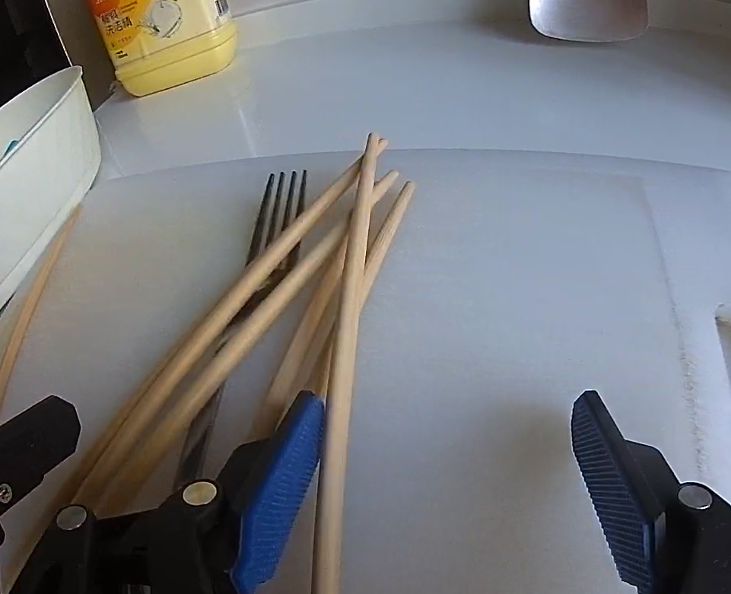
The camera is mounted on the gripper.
Looking at this photo, what's the depth of the spot at (x=727, y=23)?
[A] 19.3 cm [B] 64.5 cm [C] 43.2 cm [D] 28.9 cm
=> D
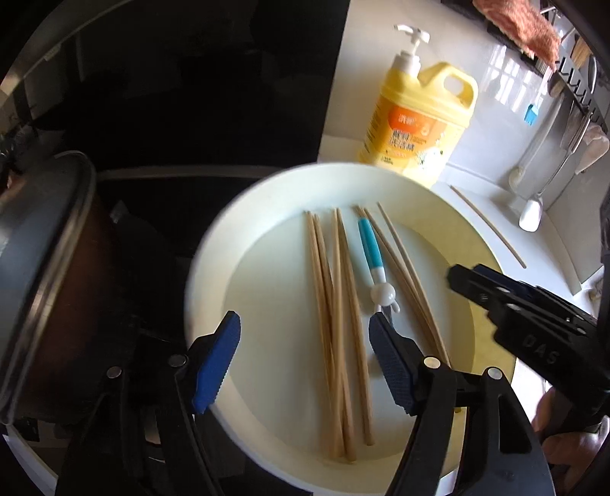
Looking at this photo, what's the depth of the spot at (x=197, y=304)?
[A] 24.3 cm [B] 7.5 cm [C] 4.2 cm [D] 13.5 cm
=> D
